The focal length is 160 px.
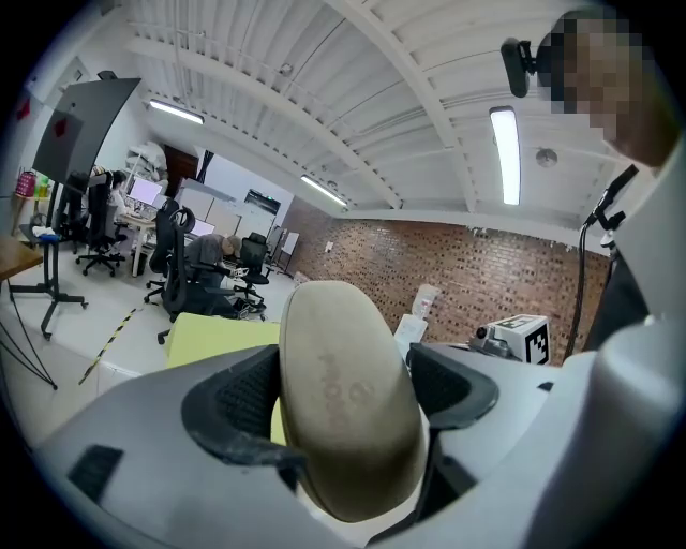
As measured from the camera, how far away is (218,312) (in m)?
1.122

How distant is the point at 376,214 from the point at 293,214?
5033 millimetres

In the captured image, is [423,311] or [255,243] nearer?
[423,311]

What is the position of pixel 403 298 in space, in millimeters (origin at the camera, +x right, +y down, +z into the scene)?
(999, 517, 2601)

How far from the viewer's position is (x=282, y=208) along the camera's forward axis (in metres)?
6.879

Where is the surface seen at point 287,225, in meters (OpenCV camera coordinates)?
(-2.702, -2.031, 7.396)

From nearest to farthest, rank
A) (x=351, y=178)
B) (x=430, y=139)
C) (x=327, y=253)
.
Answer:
(x=430, y=139)
(x=351, y=178)
(x=327, y=253)

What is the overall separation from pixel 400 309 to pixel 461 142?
2492mm

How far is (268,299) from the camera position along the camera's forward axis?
2.888 metres

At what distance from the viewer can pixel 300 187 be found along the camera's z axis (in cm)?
378.3

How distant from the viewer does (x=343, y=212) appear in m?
4.584

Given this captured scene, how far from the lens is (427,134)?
55.11 inches

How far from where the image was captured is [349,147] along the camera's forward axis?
2.155m

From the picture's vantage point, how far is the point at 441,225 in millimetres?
2452

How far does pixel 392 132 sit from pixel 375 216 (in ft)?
6.882

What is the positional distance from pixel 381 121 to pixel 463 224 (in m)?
1.903

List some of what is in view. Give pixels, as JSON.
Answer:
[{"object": "case", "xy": [348, 407]}]

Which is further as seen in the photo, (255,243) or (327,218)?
(327,218)
